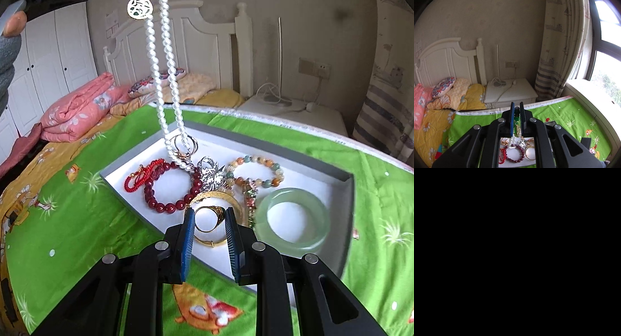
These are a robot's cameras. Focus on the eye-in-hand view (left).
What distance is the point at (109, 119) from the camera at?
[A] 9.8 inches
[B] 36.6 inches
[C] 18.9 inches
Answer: [B] 36.6 inches
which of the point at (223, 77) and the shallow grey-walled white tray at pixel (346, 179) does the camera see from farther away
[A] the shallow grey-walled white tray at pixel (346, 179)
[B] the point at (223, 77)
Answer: [B] the point at (223, 77)
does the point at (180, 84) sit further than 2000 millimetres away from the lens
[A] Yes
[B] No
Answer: [B] No
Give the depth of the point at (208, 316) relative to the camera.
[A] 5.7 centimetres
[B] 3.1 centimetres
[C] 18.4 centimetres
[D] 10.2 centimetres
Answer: [D] 10.2 centimetres
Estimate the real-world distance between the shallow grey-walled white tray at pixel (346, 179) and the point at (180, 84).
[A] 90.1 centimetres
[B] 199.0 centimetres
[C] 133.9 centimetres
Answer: [A] 90.1 centimetres
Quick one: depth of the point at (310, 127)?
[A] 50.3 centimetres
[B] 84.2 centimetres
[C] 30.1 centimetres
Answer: [C] 30.1 centimetres
